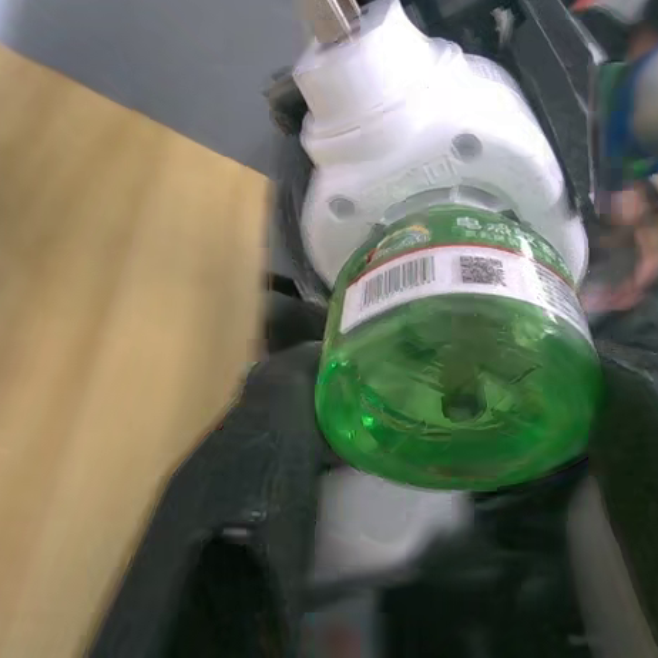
camera depth of the green bottle at (460, 380) = 8 centimetres
grip width for the green bottle at (460, 380) = 4 centimetres
